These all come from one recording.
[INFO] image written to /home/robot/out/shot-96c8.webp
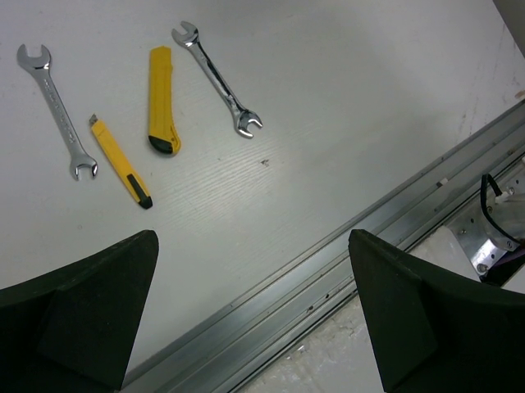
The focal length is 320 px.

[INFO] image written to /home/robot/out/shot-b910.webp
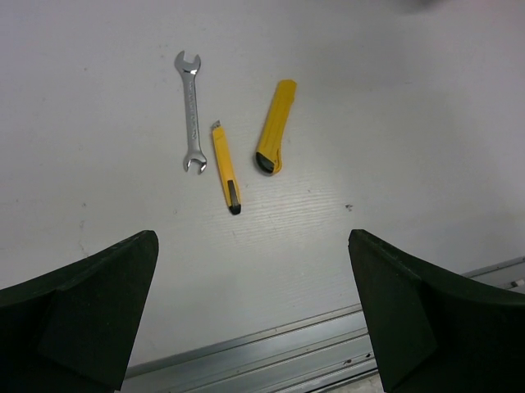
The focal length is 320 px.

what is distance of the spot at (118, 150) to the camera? 34.0 cm.
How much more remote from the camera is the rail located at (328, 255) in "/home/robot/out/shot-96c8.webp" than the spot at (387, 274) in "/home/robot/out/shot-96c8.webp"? 28.2 cm.
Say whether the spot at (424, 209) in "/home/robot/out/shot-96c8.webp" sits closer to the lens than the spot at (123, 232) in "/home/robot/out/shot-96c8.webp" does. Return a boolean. False
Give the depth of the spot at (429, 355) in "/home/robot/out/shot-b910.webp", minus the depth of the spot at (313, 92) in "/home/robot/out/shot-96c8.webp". -33.5 cm.
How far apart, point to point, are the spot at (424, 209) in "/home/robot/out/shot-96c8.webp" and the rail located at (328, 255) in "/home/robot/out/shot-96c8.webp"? 16.4 cm.
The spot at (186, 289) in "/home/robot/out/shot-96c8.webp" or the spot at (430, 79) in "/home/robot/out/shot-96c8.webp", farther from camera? The spot at (430, 79) in "/home/robot/out/shot-96c8.webp".
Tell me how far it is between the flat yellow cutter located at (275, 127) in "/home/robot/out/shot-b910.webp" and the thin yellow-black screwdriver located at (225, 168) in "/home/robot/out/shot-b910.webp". 7.7 cm.
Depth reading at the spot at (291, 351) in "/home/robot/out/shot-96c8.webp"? 35.2 cm.
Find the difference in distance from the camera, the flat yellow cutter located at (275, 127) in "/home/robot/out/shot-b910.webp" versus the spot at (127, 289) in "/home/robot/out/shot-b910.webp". 25.7 cm.
